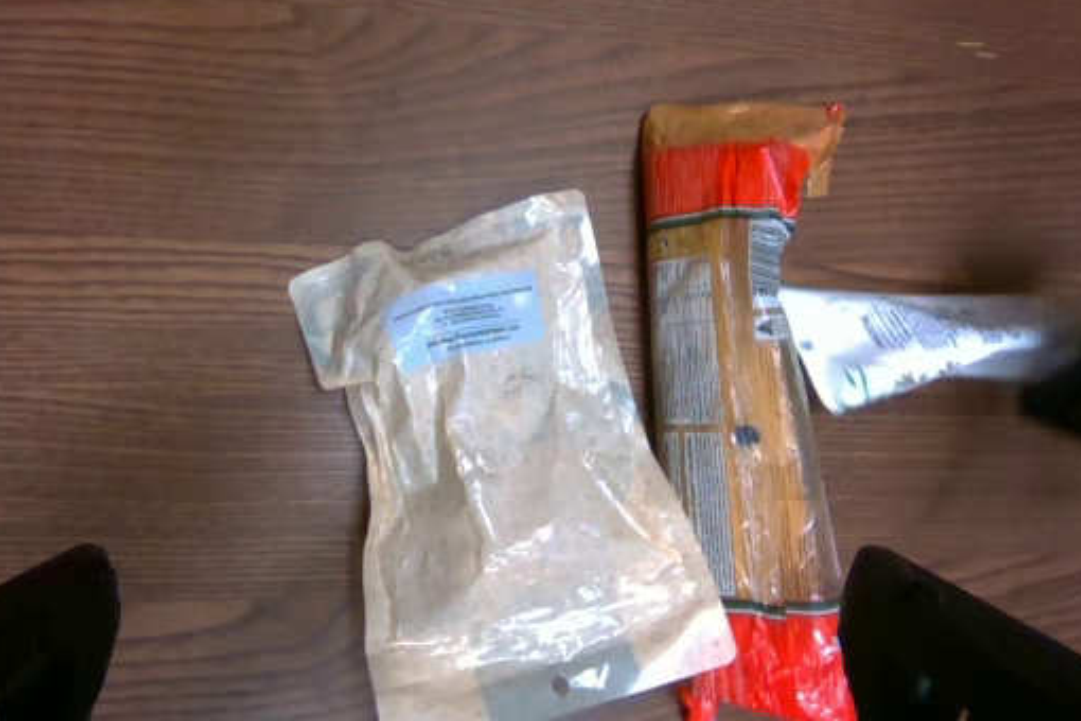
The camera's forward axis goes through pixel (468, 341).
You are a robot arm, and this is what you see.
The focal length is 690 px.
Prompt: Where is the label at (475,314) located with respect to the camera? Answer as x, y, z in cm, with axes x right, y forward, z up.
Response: (0.4, 30.8, 1.2)

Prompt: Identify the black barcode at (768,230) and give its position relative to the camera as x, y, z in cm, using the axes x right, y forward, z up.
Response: (13.6, 30.9, 5.0)

